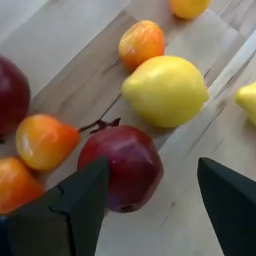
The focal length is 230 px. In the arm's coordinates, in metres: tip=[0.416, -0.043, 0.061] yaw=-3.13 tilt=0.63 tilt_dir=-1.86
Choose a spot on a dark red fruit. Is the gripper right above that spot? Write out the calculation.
Dark red fruit: pixel (124, 167)
Going straight down, the gripper lands at: (150, 170)
Offset right in the picture ≈ -0.013 m
Offset up in the picture ≈ 0.001 m
Picture right, in the arm's axes = (cos(yaw), sin(yaw)) = (cos(-3.13), sin(-3.13)) = (-1.000, -0.012)
Picture up, in the arm's axes = (-sin(yaw), cos(yaw)) = (0.012, -1.000)
Move = offset right * picture right + offset up * picture up = -0.013 * (-1.000, -0.012) + 0.001 * (0.012, -1.000) = (0.013, -0.001) m
New position = tip + move = (0.416, -0.043) + (0.013, -0.001) = (0.429, -0.044) m
Length of the move = sqrt(0.013^2 + (-0.001)^2) = 0.013 m
Lined up (within 0.02 m)? 0.013 < 0.02, so yes
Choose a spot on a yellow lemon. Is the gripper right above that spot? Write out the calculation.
Yellow lemon: pixel (165, 90)
Going straight down, the gripper lands at: (150, 170)
Offset right in the picture ≈ 0.010 m
Offset up in the picture ≈ 0.044 m
Picture right, in the arm's axes = (cos(yaw), sin(yaw)) = (cos(-3.13), sin(-3.13)) = (-1.000, -0.012)
Picture up, in the arm's axes = (-sin(yaw), cos(yaw)) = (0.012, -1.000)
Move = offset right * picture right + offset up * picture up = 0.010 * (-1.000, -0.012) + 0.044 * (0.012, -1.000) = (-0.009, -0.044) m
New position = tip + move = (0.416, -0.043) + (-0.009, -0.044) = (0.407, -0.087) m
Length of the move = sqrt((-0.009)^2 + (-0.044)^2) = 0.045 m
Lined up (within 0.02 m)? 0.045 >= 0.02, so no
